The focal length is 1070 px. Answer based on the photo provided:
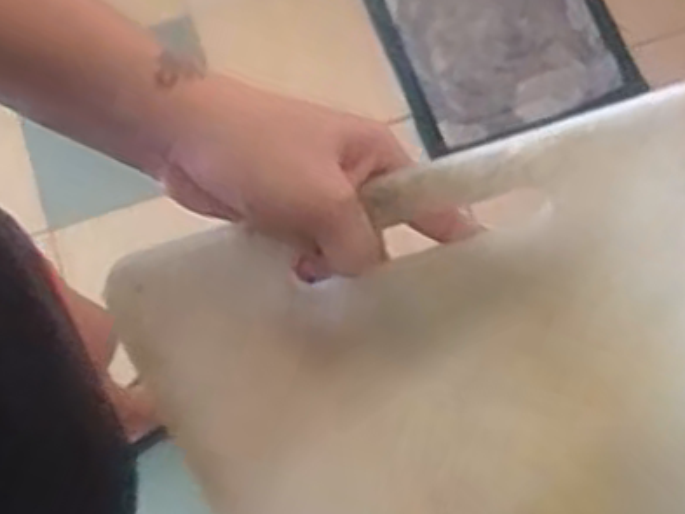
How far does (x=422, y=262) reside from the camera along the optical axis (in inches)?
17.97

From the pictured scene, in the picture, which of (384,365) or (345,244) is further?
(384,365)

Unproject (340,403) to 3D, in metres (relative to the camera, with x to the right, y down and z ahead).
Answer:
(-0.001, 0.066, 0.479)

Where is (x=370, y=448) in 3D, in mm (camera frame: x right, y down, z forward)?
(13, 89, 493)

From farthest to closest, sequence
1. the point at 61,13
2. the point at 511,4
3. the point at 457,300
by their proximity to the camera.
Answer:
1. the point at 511,4
2. the point at 457,300
3. the point at 61,13

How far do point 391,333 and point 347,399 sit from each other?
3.9 cm

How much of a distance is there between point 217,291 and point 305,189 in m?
0.067

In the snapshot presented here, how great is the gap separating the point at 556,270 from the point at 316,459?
14.3 centimetres

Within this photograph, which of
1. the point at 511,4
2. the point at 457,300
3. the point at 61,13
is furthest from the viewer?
the point at 511,4

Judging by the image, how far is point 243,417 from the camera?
1.577 feet

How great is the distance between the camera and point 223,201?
1.389ft

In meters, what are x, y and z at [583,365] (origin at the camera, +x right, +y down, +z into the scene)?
(0.107, 0.048, 0.472)

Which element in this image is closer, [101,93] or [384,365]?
[101,93]

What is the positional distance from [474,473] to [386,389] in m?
0.066

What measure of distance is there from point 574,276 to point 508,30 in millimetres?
1458

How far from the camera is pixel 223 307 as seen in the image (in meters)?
0.451

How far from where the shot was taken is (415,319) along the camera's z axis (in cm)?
46.4

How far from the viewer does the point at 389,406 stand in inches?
18.91

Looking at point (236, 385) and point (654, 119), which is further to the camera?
point (236, 385)

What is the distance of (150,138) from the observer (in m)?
0.414

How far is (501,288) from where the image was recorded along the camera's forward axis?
45.7 centimetres

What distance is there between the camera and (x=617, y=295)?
0.460 m

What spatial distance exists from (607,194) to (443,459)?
146mm
